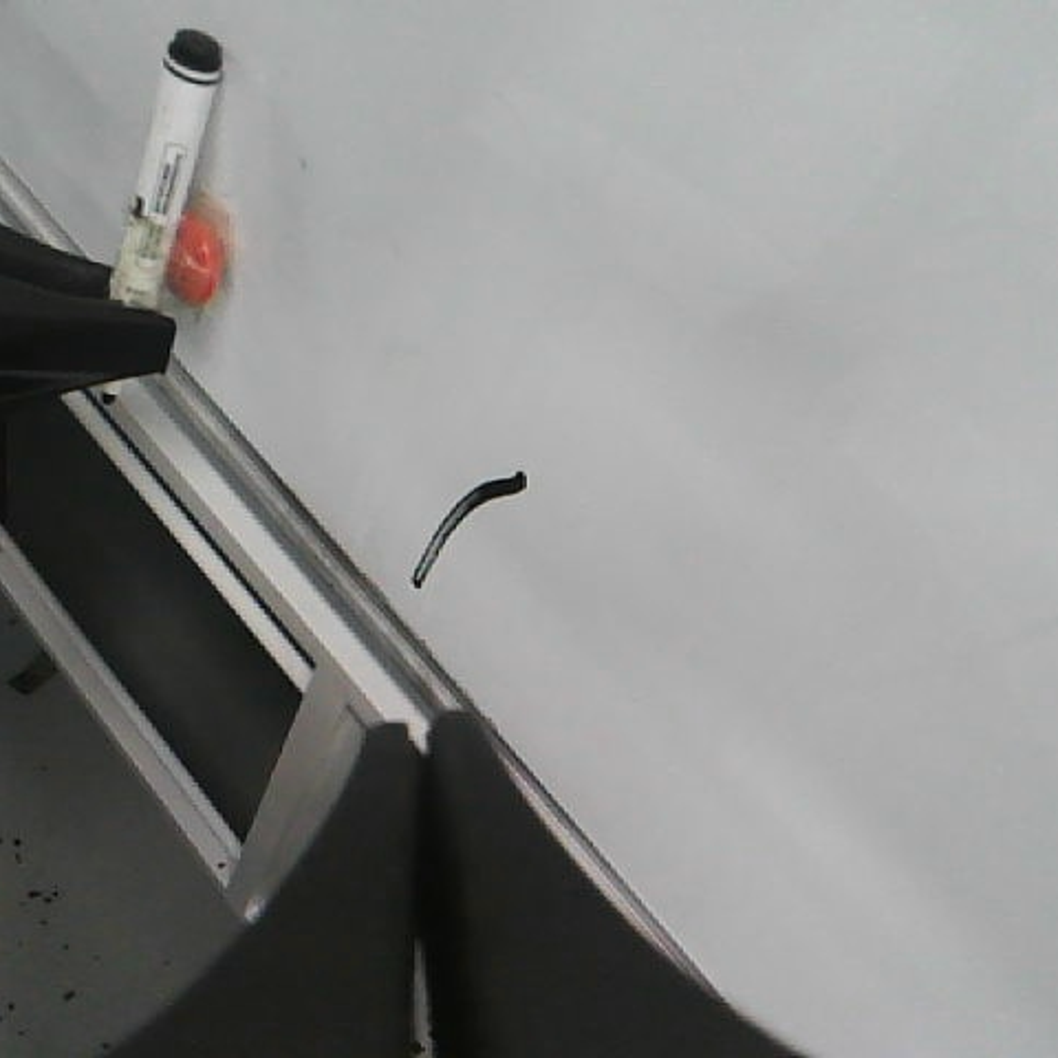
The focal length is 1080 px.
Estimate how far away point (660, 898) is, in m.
0.33
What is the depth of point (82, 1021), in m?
1.03
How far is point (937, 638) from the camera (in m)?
0.21
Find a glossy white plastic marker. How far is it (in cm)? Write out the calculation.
Position in the image: (192, 65)
Endpoints: (141, 163), (192, 175)
Size in pixels = √((192 - 141)² + (175 - 163)²) = 52 px
Actual size ≈ 1.5 cm
Depth = focal length · actual size / size in pixels = 1080 · 1.5 / 52 = 31.2 cm
